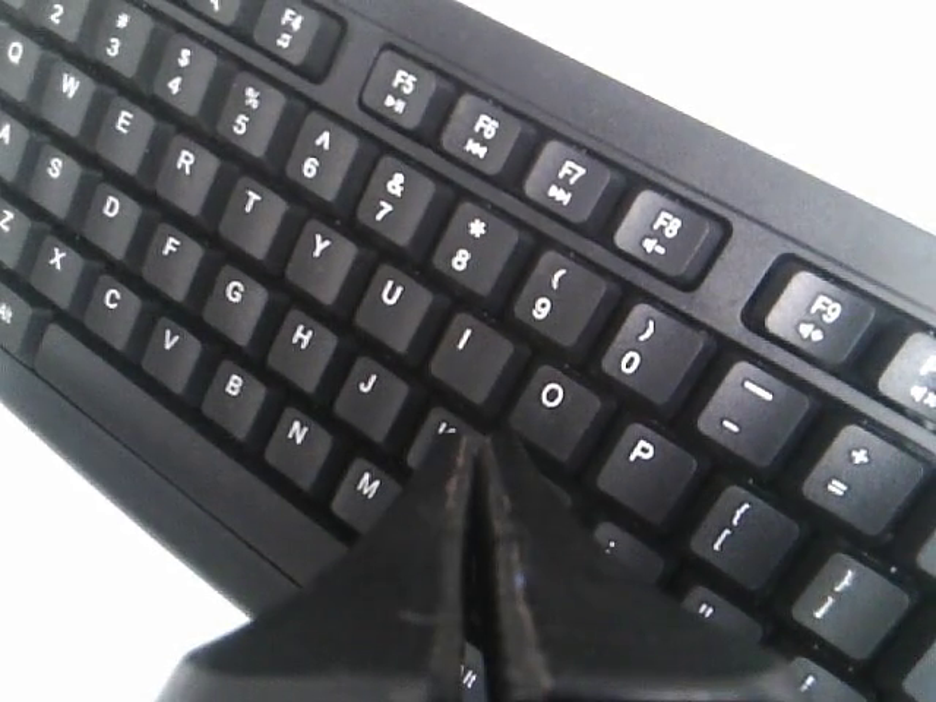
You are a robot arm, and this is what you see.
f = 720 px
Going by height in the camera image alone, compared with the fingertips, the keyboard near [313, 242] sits higher.
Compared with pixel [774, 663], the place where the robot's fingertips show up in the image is higher.
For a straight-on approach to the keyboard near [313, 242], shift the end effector 33 mm left and 36 mm up.
